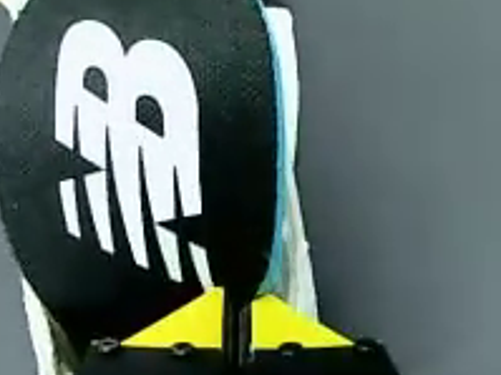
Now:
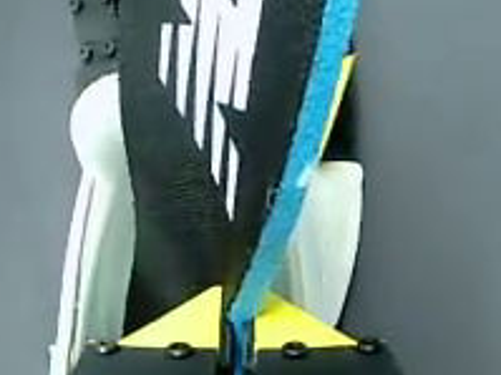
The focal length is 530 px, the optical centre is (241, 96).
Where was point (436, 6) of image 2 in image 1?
out of view
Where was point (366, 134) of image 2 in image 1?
out of view
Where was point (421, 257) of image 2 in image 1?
[365, 93]
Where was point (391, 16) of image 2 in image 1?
out of view
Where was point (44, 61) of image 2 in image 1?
out of view
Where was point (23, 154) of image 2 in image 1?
out of view
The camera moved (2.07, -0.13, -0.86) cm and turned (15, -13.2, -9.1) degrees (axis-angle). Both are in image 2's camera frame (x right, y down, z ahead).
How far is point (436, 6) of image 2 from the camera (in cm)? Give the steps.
Same point in image 1: out of view, so can't triangulate
Depth ≈ 22.5 cm
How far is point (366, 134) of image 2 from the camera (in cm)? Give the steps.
Same point in image 1: out of view, so can't triangulate
Depth ≈ 22.0 cm
